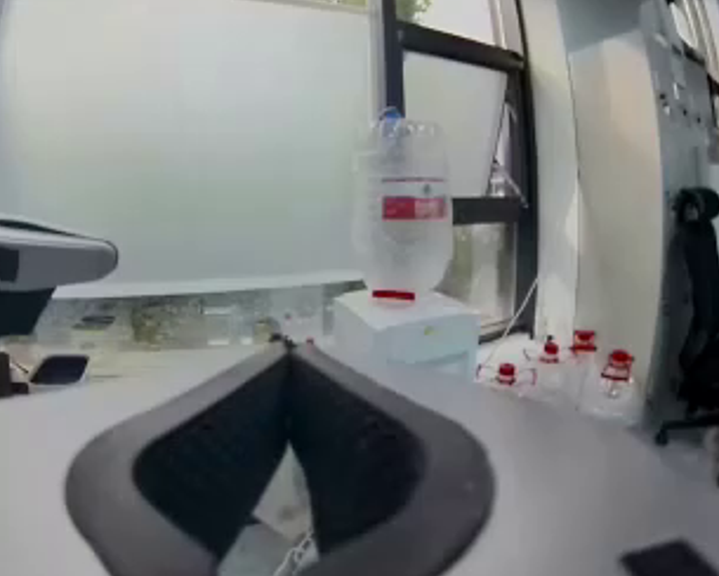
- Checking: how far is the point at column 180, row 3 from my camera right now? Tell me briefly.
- It's roughly 94.8 cm from the lens.
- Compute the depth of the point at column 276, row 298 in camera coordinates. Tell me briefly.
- Around 149.8 cm.
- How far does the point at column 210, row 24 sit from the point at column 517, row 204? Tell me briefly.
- Just about 171.8 cm.
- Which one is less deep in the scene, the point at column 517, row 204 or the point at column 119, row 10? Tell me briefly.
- Going with the point at column 119, row 10.
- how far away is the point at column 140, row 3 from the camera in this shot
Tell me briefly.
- Roughly 88.3 cm.
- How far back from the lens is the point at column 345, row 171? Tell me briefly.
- About 142.1 cm from the camera.
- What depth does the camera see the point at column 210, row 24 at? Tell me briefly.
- I'd say 102.4 cm.
